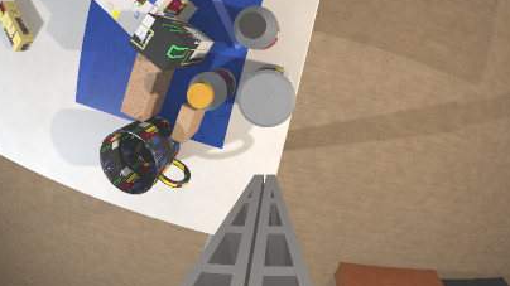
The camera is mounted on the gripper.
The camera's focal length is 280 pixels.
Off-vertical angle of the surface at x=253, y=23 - 90°
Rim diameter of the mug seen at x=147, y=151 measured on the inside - 10 cm
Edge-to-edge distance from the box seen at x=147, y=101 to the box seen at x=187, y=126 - 5 cm
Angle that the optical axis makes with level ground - 70°
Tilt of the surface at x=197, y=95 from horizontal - 0°
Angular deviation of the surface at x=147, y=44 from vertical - 90°
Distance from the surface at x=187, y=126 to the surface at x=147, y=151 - 14 cm
